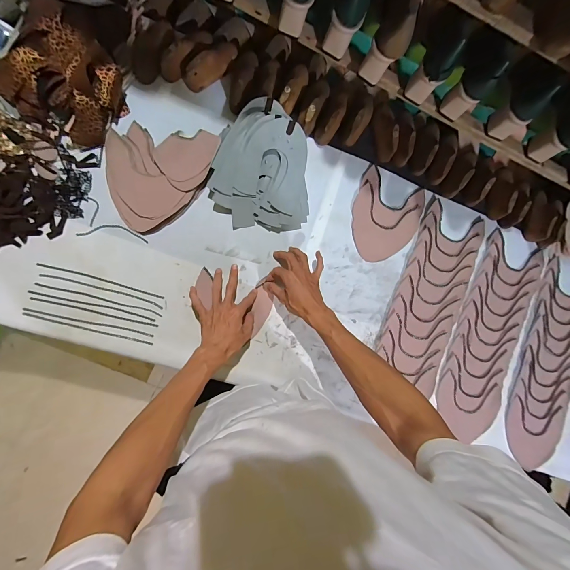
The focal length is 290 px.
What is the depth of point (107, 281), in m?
0.579
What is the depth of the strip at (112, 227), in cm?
59.0
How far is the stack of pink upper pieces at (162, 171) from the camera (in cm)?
59.6
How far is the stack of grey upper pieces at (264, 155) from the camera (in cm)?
60.2
